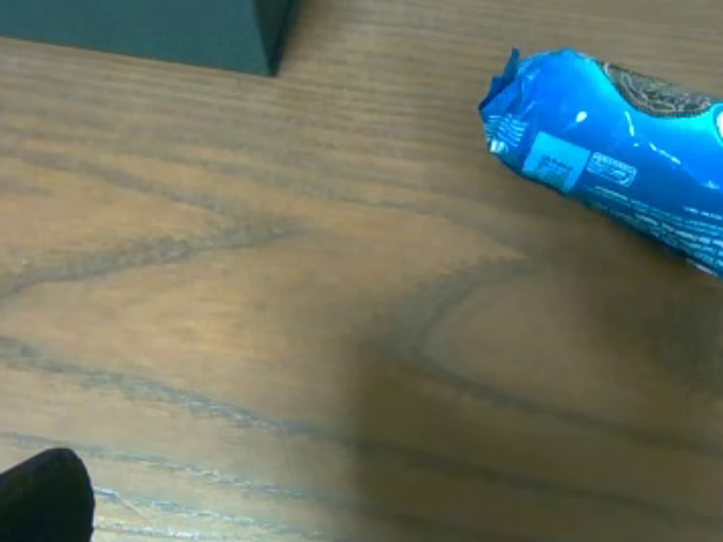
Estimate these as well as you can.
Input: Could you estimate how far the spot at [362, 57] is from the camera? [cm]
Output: about 24.8 centimetres
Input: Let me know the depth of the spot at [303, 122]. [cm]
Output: about 23.8 centimetres
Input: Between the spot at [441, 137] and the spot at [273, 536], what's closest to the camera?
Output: the spot at [273, 536]
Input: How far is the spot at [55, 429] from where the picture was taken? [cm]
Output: about 20.3 centimetres
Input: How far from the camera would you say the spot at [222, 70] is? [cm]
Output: about 24.7 centimetres
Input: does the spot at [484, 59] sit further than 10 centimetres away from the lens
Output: yes
